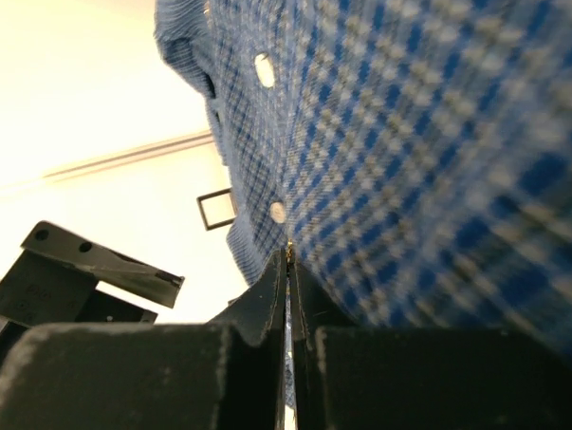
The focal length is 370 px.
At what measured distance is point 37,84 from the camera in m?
0.61

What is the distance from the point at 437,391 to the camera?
3.0 centimetres

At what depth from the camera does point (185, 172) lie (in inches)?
40.41

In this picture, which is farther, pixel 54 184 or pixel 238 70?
pixel 54 184

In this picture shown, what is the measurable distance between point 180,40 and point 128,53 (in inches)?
11.18

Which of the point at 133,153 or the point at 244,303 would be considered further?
the point at 133,153

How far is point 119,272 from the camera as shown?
0.680 ft

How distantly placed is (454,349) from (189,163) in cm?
104.9

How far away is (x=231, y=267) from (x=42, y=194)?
52.4 cm

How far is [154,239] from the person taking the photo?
0.99m

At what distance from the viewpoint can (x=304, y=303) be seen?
8.9cm

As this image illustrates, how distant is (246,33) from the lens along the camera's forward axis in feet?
0.54

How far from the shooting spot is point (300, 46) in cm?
10.7

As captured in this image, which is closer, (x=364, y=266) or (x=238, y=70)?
(x=364, y=266)

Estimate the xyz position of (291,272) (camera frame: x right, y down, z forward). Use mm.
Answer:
(2, 18, 114)

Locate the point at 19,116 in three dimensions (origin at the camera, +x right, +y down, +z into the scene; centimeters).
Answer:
(-48.7, -18.0, 67.9)

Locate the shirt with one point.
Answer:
(440, 126)

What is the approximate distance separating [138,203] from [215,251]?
9.47 inches
